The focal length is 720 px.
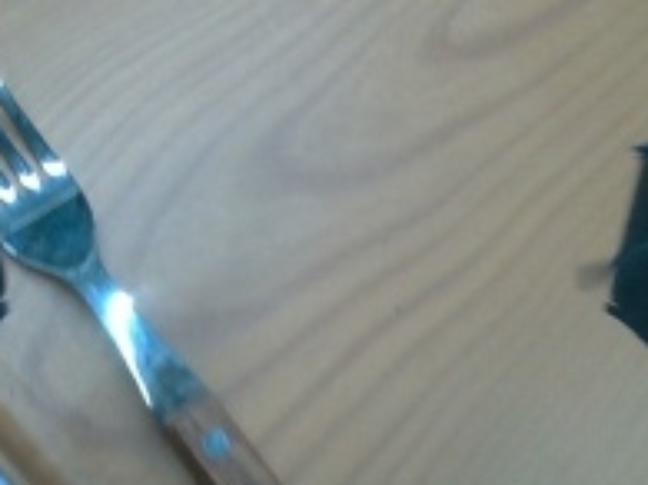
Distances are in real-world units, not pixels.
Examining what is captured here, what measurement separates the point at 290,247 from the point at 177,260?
2.9cm

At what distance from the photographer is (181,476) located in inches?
6.22

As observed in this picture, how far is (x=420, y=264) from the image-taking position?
0.20 meters

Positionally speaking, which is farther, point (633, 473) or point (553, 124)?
point (553, 124)

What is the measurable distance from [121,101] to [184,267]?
4.8cm

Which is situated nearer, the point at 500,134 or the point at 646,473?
the point at 646,473

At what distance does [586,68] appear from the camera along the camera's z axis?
238mm

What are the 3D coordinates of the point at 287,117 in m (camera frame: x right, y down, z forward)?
(-0.011, -0.034, 0.198)

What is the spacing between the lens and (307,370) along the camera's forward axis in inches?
6.90

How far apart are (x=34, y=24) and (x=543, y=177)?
15.0 cm

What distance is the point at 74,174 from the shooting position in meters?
0.17

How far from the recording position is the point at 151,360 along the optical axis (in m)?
0.16

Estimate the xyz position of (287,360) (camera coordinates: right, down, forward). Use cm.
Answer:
(-0.9, 2.9, 17.4)

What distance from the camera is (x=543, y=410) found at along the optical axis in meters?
0.19

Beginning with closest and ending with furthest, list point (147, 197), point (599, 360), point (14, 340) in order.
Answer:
point (14, 340)
point (147, 197)
point (599, 360)

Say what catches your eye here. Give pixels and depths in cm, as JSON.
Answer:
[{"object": "tray", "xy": [453, 91], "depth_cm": 21.8}, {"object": "fork", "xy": [84, 277], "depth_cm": 16.4}]

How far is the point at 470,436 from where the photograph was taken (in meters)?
0.18

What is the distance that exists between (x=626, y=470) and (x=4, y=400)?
0.508ft
